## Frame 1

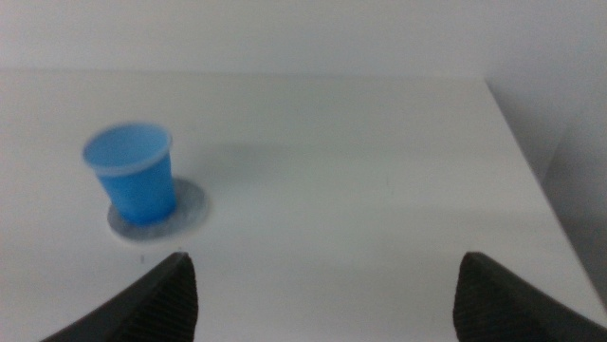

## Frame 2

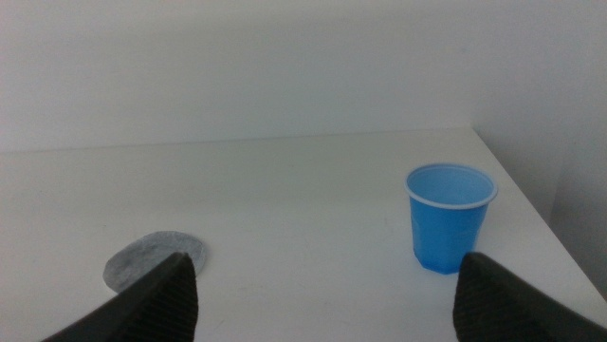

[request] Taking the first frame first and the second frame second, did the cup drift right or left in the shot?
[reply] right
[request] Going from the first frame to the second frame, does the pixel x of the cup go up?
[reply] yes
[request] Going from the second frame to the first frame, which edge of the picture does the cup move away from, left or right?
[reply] right
